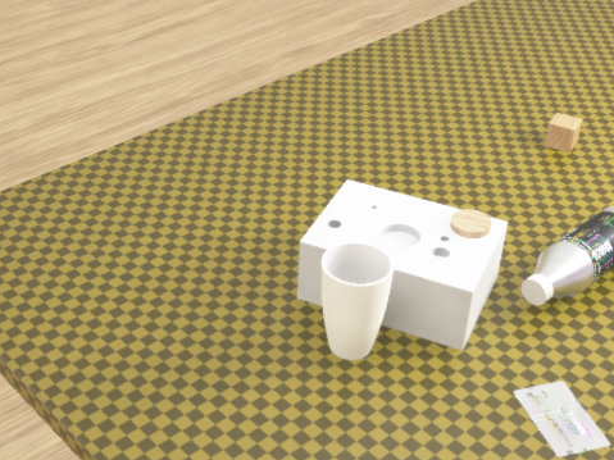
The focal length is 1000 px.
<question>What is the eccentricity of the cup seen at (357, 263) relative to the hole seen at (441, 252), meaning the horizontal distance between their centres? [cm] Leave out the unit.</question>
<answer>10.8</answer>
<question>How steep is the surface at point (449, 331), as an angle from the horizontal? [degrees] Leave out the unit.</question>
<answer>90</answer>
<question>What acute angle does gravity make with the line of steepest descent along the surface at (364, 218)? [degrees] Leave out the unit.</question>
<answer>90</answer>
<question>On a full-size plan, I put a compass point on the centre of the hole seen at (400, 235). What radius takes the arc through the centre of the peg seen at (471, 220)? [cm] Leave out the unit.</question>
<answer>7.7</answer>
